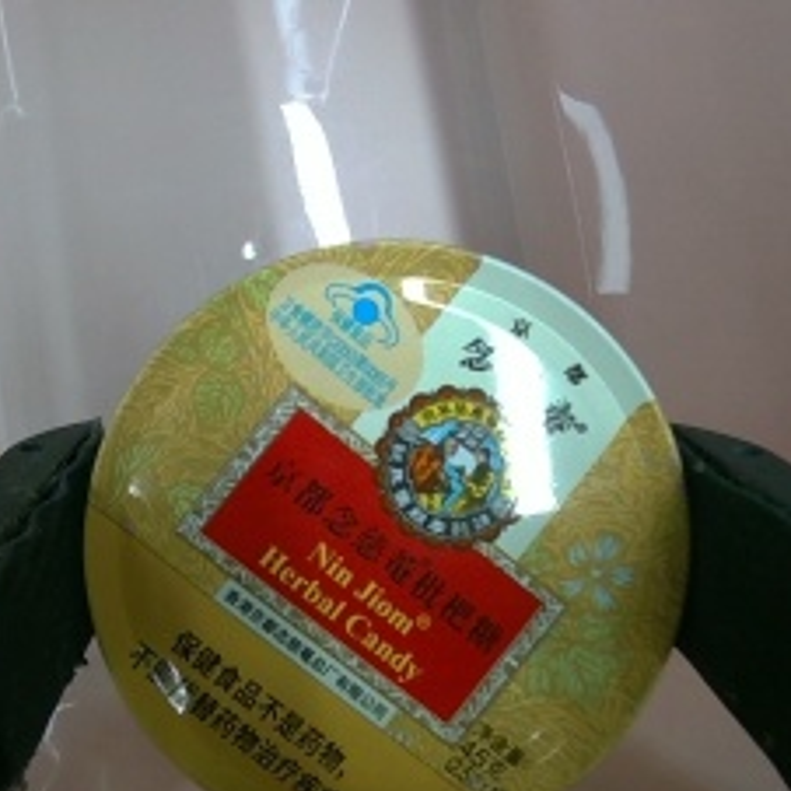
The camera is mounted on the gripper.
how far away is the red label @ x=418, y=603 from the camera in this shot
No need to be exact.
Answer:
Somewhere near 3 inches.
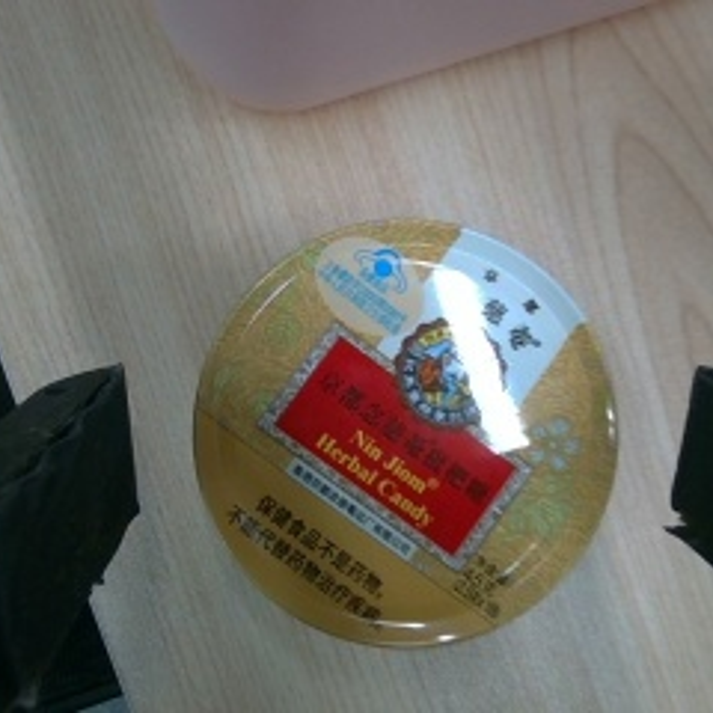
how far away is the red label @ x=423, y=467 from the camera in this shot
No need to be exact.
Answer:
Somewhere near 4 inches.
